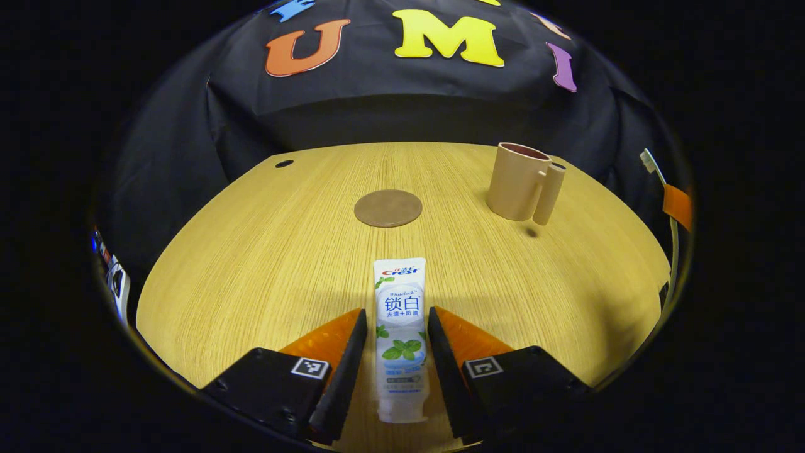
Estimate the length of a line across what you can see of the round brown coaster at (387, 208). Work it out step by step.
Real size: about 9.1 cm
Opposite edges: (354, 208), (422, 208)
Size in the image = 422 - 354 = 68 px
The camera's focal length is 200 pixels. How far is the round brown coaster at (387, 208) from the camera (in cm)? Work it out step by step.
Depth = focal length * real size / size in the image = 200 * 9.1 / 68 = 26.8 cm
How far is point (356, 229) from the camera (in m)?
0.233
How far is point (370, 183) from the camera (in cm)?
33.4
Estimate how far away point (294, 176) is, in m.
0.383
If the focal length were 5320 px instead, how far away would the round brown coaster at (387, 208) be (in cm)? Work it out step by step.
Depth = focal length * real size / size in the image = 5320 * 9.1 / 68 = 711.9 cm
